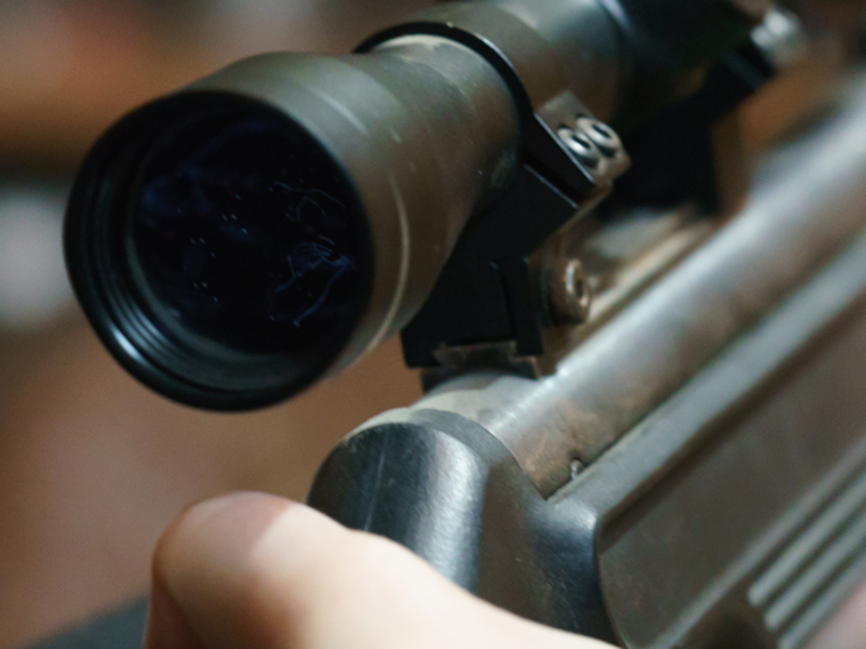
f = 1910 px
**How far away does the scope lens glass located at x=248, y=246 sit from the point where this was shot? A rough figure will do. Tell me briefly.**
Approximately 244 mm.

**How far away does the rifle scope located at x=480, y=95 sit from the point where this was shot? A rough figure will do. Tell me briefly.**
Approximately 264 mm.

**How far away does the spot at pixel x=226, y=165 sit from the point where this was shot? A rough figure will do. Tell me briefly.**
Approximately 241 mm.

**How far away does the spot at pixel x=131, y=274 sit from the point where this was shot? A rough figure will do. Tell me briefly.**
Approximately 239 mm.

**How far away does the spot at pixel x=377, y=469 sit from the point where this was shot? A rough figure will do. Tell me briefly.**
Approximately 256 mm.

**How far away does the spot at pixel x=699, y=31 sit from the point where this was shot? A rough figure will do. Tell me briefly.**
Approximately 303 mm.

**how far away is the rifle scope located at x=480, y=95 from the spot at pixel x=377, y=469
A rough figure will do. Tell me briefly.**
That's roughly 53 mm.

